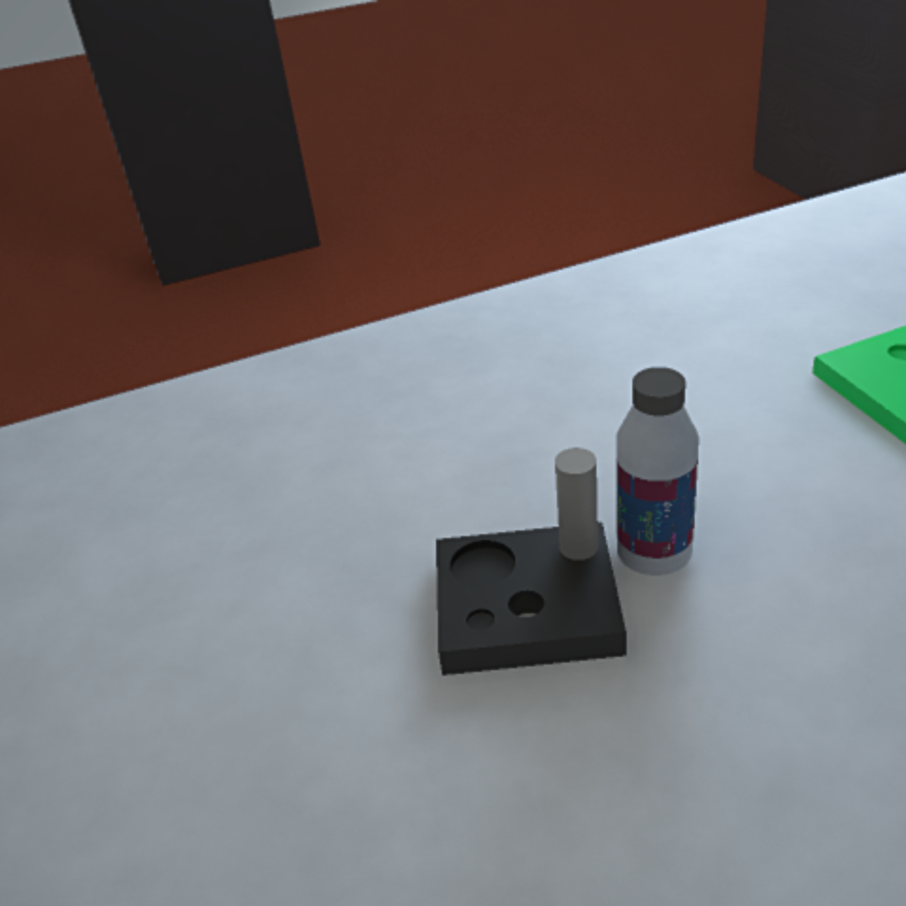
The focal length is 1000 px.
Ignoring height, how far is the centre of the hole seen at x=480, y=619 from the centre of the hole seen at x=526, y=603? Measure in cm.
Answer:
~2.8cm
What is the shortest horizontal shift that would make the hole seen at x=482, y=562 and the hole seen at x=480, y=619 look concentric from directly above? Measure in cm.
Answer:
~4.6cm
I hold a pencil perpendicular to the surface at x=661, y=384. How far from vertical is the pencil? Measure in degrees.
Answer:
~0 deg
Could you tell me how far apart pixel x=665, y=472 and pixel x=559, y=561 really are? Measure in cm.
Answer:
~8.9cm
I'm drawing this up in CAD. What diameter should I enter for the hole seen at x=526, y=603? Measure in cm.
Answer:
~2.1cm
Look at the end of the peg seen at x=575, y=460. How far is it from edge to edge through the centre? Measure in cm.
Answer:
~2.4cm
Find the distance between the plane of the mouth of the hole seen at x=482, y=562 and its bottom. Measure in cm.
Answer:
~0.7cm
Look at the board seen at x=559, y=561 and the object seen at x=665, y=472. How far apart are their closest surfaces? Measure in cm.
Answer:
~0.8cm
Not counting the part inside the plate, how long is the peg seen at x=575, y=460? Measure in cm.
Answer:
~6.8cm
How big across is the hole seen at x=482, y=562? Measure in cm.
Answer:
~4.1cm
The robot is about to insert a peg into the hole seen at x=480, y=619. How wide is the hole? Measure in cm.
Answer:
~1.7cm
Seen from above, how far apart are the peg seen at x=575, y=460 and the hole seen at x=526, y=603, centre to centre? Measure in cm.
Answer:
~5.7cm
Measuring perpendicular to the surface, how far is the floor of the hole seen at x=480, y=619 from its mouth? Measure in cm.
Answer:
~0.3cm
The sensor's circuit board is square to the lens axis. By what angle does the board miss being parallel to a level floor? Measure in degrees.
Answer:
~52 deg
